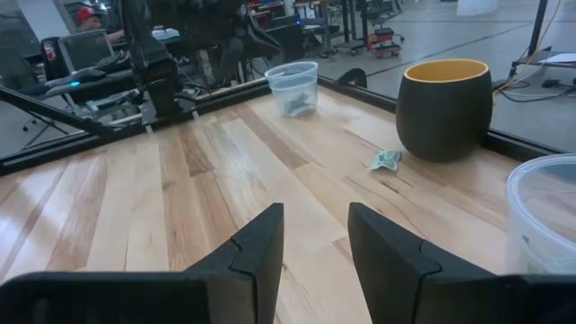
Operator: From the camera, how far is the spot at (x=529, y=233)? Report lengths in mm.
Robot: 167 millimeters.
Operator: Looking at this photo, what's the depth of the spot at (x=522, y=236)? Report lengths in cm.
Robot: 17.8 centimeters or so.
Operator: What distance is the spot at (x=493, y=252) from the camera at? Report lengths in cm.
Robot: Somewhere near 24.3 centimeters.
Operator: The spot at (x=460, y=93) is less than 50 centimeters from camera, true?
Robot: yes
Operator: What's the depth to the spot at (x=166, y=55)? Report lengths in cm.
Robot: 61.3 centimeters from the camera.
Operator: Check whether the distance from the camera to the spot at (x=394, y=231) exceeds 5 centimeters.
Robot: yes
